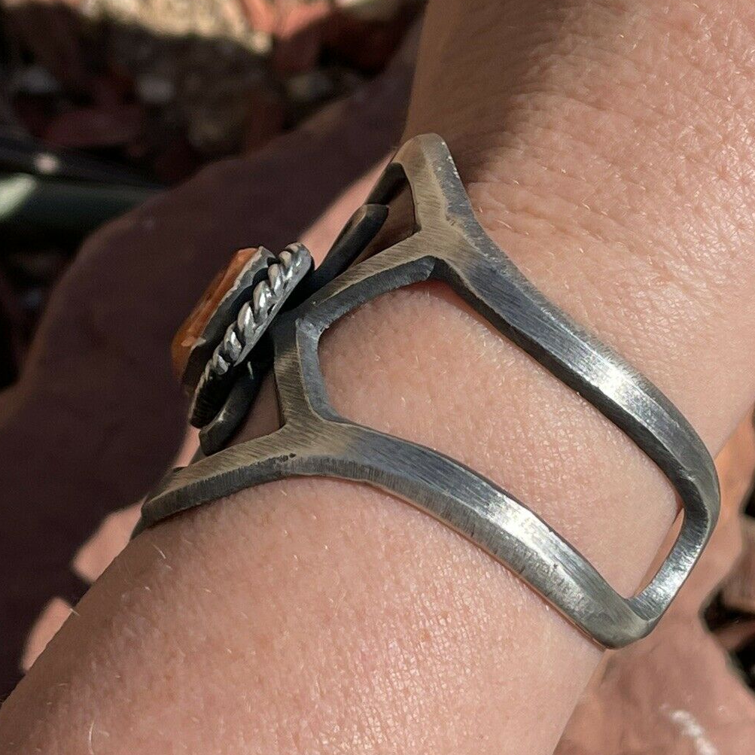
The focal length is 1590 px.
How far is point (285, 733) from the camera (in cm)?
13.7
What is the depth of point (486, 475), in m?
0.14
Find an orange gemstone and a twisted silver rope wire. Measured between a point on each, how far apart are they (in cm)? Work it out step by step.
Orange gemstone: at (206, 309), depth ≈ 14.8 cm
Twisted silver rope wire: at (257, 312), depth ≈ 14.5 cm
Offset across the image ≈ 0.5 cm
Depth offset = 14.8 - 14.5 = 0.3 cm
Total distance = sqrt(offset across the image^2 + depth offset^2) = sqrt(0.5^2 + 0.3^2) = 0.6 cm
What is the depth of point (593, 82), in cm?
15.0
